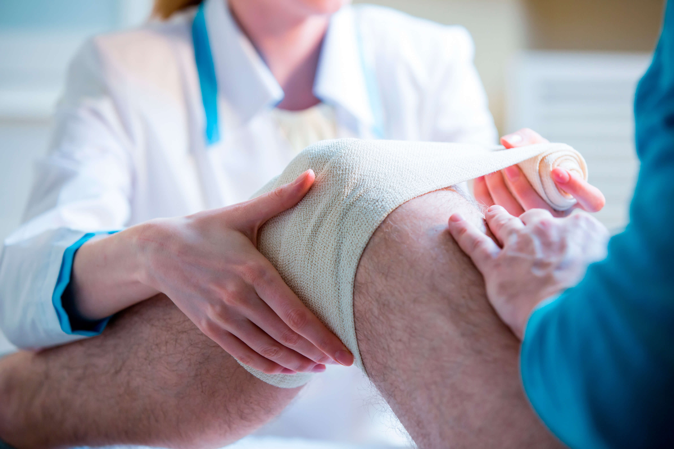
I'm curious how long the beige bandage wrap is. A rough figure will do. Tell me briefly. It's about 280 millimeters long.
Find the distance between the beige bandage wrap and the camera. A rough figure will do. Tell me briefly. 529 millimeters.
